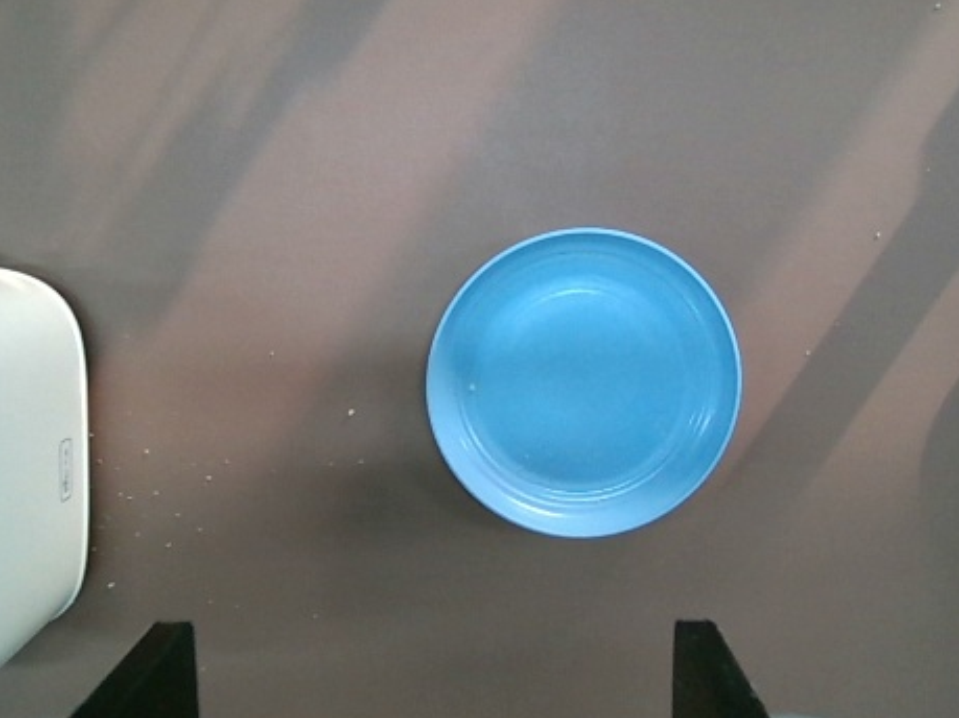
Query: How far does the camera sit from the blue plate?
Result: 20.8 inches.
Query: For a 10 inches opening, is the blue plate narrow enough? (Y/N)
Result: Y.
